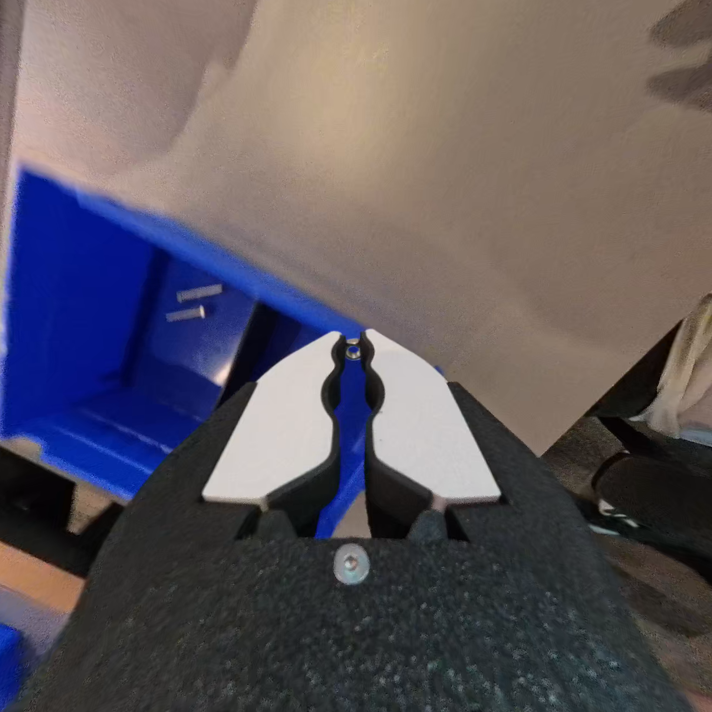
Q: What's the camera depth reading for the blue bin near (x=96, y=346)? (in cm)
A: Roughly 27.9cm.
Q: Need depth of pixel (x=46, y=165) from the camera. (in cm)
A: Depth: 26.5cm.
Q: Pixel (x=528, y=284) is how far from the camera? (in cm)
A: About 26.0cm from the camera.
